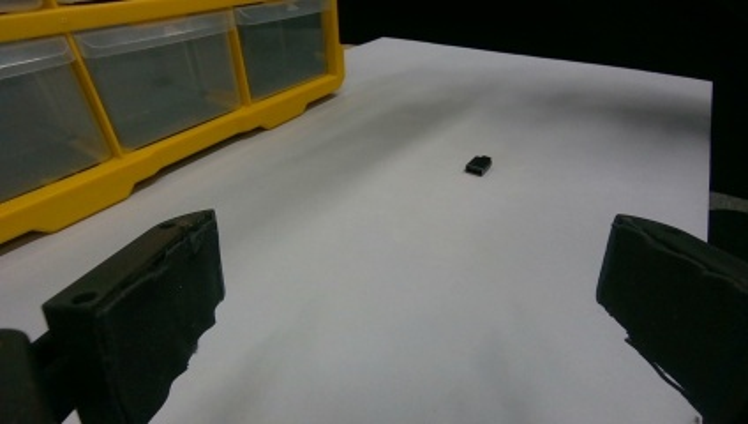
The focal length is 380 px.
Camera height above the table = 150 millimetres.
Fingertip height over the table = 78 millimetres.
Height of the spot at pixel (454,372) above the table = 0 millimetres.
